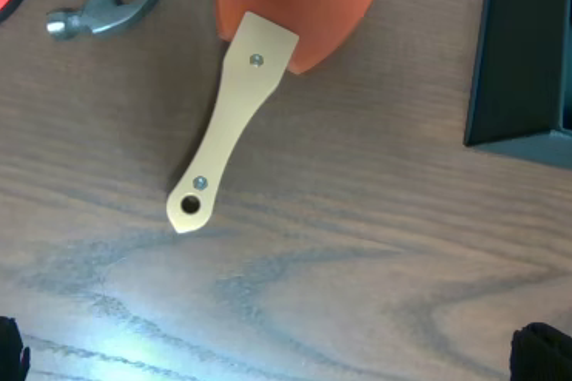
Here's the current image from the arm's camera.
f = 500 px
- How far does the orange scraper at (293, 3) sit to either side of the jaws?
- Approximately 1.4 cm to the right.
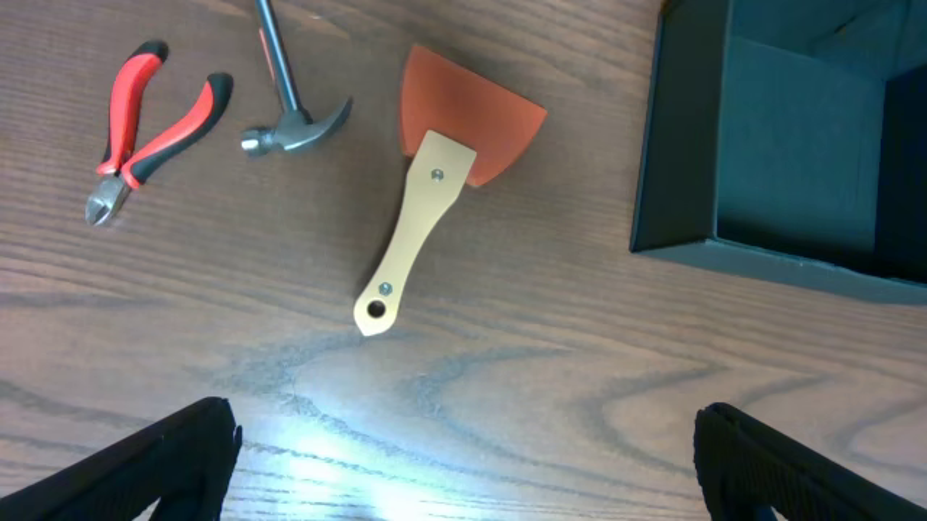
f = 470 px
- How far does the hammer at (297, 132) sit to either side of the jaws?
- Approximately 10.0 cm to the left.
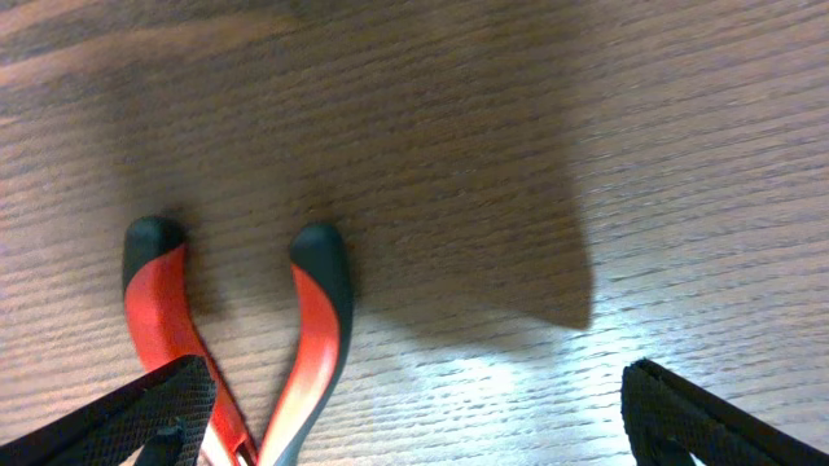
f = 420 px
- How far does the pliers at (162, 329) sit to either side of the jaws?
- Approximately 6.4 cm to the left.
